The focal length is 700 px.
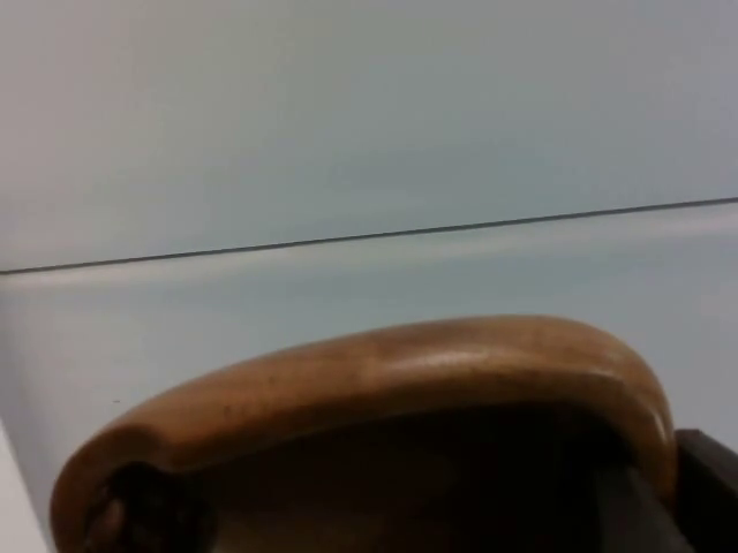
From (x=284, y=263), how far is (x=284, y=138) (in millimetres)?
87

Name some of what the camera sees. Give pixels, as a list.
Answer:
- tipped wooden cup [381, 393]

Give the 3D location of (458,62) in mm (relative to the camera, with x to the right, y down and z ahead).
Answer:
(58, -150, 453)

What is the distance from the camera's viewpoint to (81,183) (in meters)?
0.485

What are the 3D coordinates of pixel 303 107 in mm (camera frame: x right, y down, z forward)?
(-42, -124, 461)

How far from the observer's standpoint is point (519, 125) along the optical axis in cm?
46.8

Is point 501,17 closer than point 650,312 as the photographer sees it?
Yes

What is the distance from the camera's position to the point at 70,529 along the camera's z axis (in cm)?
10.3

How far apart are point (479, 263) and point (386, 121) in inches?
4.68

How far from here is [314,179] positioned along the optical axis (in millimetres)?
479

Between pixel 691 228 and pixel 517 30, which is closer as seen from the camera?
pixel 517 30

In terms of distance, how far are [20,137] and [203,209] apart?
0.130 m

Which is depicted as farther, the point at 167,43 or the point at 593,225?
the point at 593,225

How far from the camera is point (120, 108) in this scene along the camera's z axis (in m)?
0.462

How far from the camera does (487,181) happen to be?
19.04 inches

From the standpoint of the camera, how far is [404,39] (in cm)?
44.7

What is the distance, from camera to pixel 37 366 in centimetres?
54.3

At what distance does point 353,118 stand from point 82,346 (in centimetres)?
26.5
